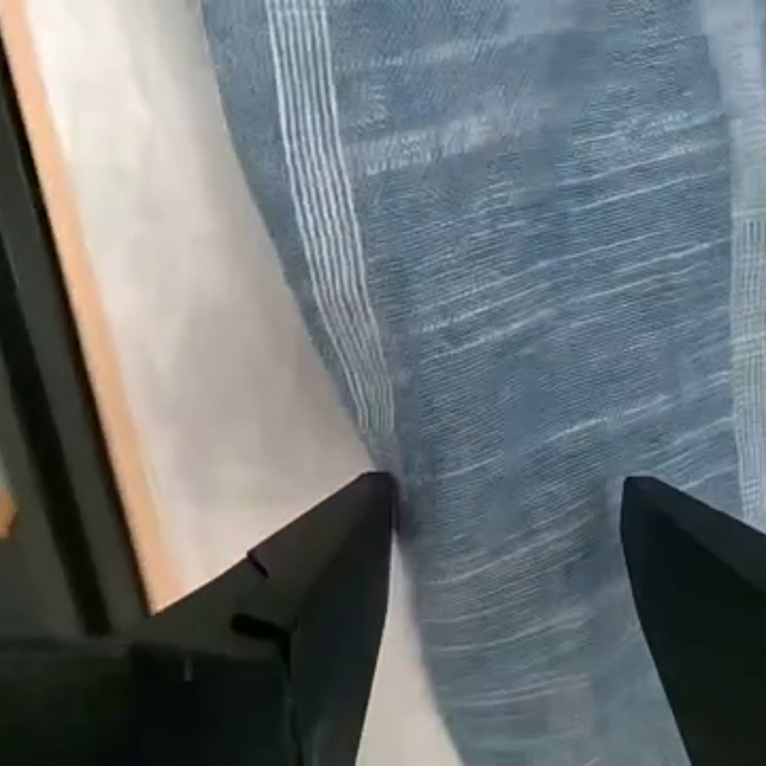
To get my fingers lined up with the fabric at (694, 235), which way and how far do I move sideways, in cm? Right by 3.3 cm
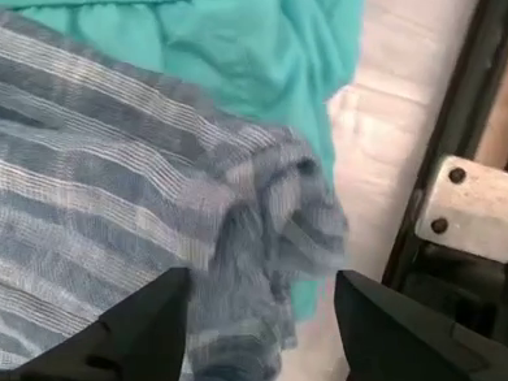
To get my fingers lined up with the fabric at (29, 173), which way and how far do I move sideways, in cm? Left by 6.8 cm
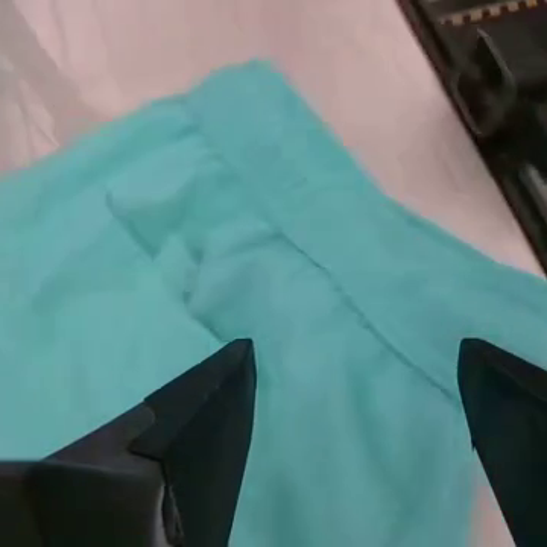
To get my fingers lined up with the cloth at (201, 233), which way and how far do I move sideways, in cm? Left by 6.8 cm
